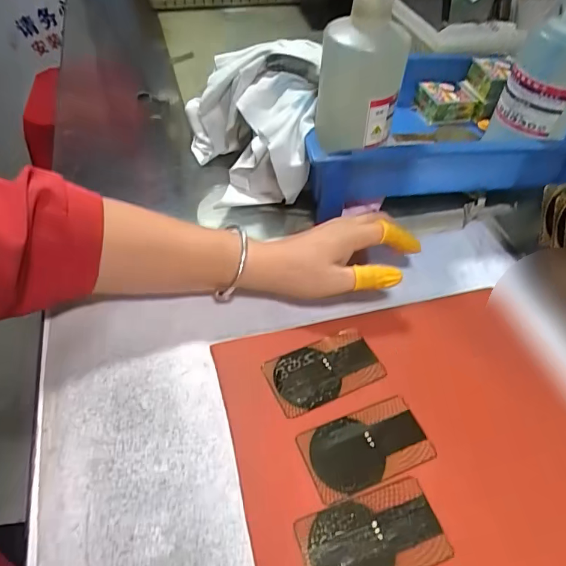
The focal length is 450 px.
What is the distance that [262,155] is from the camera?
450 millimetres

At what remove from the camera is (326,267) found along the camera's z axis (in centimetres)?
34.9

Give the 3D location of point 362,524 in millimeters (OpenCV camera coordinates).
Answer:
(48, 146, 273)

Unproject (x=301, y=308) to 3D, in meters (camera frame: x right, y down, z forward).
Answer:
(0.016, 0.022, 0.388)

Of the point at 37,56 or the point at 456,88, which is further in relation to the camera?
the point at 37,56

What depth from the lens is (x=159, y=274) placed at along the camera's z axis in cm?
35.3

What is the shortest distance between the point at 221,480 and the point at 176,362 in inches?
3.79

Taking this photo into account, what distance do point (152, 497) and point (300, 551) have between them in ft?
0.317

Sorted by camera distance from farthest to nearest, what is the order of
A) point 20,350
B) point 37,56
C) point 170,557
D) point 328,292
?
1. point 37,56
2. point 20,350
3. point 328,292
4. point 170,557

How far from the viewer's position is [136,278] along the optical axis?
0.355 metres

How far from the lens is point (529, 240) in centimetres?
45.0

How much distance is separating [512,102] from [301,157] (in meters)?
0.209

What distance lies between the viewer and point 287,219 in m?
0.486

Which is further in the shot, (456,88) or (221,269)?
(456,88)

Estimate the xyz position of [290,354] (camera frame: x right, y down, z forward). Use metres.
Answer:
(0.006, 0.055, 0.347)

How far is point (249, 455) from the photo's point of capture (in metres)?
0.303

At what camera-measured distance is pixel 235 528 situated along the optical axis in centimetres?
27.5

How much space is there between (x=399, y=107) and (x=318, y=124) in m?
0.180

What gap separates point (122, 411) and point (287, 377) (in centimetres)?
12.0

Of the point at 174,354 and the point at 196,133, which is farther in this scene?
the point at 196,133

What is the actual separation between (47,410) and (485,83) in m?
0.551

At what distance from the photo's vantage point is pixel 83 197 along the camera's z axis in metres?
0.338

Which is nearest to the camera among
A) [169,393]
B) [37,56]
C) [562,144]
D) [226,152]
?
[169,393]
